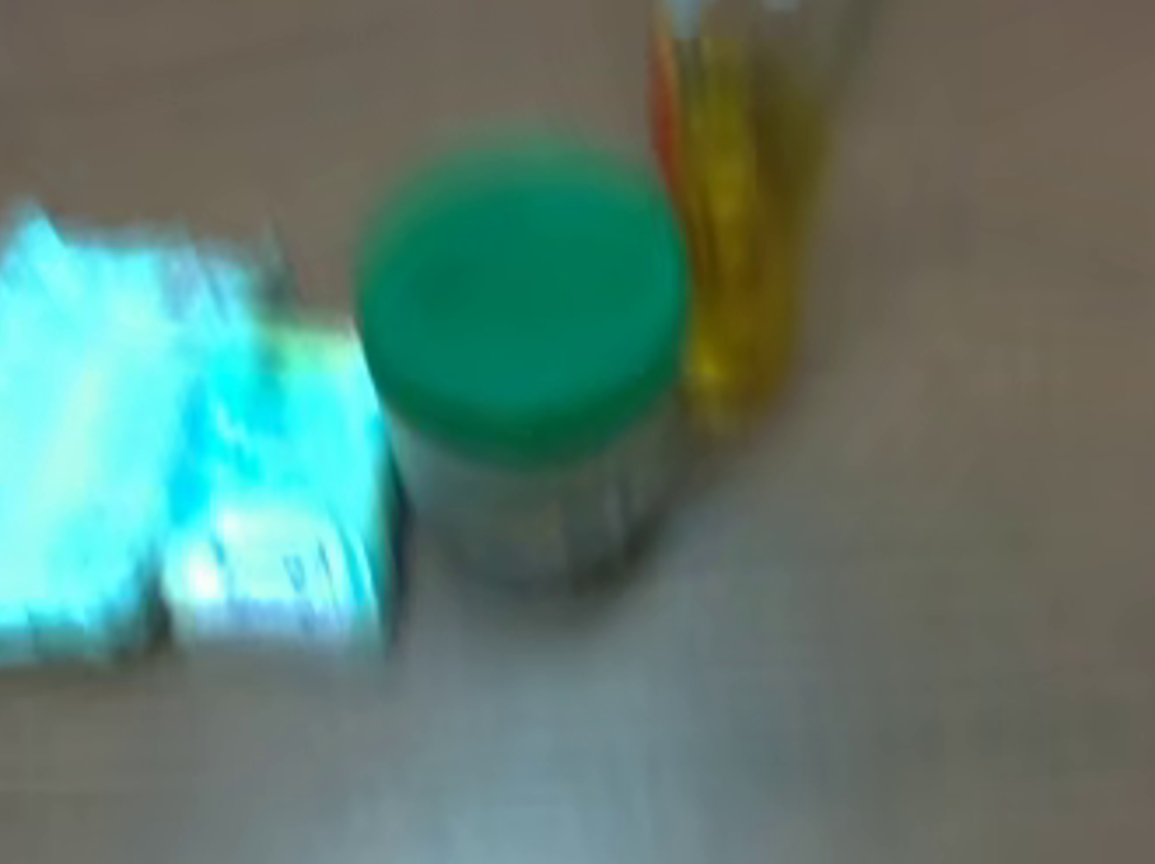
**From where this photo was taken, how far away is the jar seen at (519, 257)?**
21.4 cm

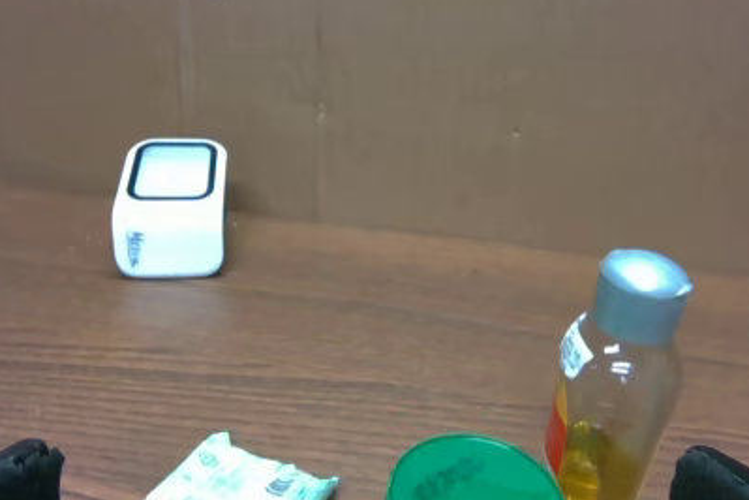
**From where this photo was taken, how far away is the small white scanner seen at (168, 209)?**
50.2 cm

